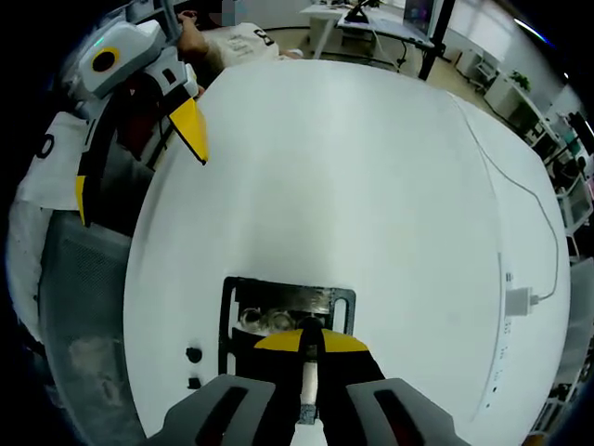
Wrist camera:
[INFO] viewer distance to the spot at pixel (x=443, y=134): 10.3 inches
[INFO] spatial distance the spot at pixel (x=311, y=108) to the spot at pixel (x=385, y=145): 5.2 inches
[INFO] the spot at pixel (x=311, y=108) compared to the spot at pixel (x=432, y=229), nearer: The spot at pixel (x=432, y=229)
[INFO] extra depth of the spot at pixel (x=144, y=172) over the spot at pixel (x=408, y=270): 3.5 inches
[INFO] the spot at pixel (x=383, y=367) depth: 6.6 inches
[INFO] the spot at pixel (x=385, y=145) range from camera: 9.7 inches
[INFO] 3D dist the spot at pixel (x=383, y=367) to the spot at pixel (x=443, y=134): 15.0 inches
